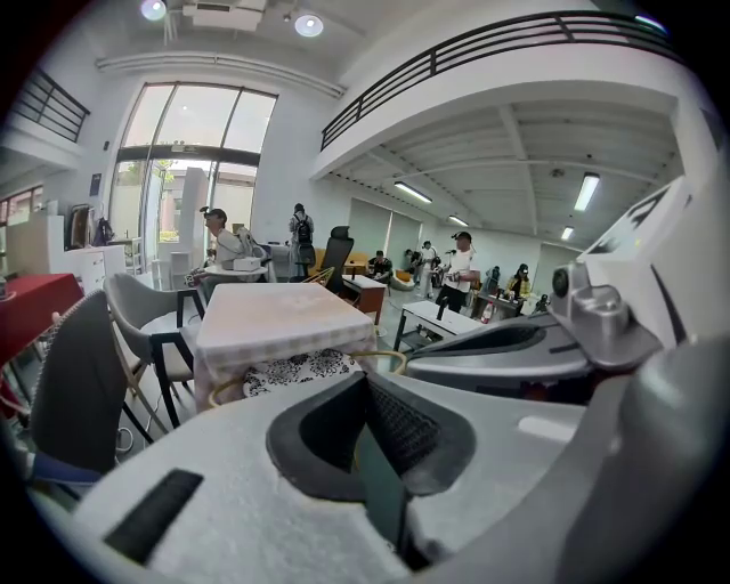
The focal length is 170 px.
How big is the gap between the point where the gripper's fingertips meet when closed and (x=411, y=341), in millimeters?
1646

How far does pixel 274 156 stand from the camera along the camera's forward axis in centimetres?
299.9

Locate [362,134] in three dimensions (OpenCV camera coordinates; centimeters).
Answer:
(-4.6, -211.7, 190.0)

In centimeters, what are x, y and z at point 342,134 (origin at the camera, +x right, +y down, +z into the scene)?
(-37.8, -257.1, 229.5)

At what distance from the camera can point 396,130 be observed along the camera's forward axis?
1.559 metres

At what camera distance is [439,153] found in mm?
2244

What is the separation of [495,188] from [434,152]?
66.83 inches

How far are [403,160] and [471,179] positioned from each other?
4.843ft

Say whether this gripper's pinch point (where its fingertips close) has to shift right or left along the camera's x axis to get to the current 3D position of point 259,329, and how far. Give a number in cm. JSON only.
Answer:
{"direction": "left", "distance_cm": 34.9}

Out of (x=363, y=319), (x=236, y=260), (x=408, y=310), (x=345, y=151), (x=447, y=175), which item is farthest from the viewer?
(x=447, y=175)

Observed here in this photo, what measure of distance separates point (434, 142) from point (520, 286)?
126.68 inches

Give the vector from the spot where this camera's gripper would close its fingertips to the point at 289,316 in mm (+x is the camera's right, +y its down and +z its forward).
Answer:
(-299, 55, 513)

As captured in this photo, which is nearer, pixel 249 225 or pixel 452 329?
pixel 452 329

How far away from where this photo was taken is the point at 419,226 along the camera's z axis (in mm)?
5828

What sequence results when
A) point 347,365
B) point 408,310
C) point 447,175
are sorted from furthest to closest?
point 447,175, point 408,310, point 347,365

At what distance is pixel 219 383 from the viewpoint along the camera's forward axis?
0.371m

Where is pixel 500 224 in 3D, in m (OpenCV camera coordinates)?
(4.481, -2.136, 4.701)

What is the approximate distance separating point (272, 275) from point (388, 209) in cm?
474.8

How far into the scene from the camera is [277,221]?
11.539ft

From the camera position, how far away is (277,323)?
560 mm

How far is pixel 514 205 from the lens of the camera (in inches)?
123.13

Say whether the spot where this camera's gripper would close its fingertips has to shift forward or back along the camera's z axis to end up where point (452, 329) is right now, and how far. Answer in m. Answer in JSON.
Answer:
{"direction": "forward", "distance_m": 1.156}

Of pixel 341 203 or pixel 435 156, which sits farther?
pixel 341 203

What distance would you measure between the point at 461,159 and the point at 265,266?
10.595ft

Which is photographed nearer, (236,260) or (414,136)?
(236,260)

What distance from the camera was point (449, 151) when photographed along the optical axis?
209.0cm

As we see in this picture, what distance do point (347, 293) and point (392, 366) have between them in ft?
4.321
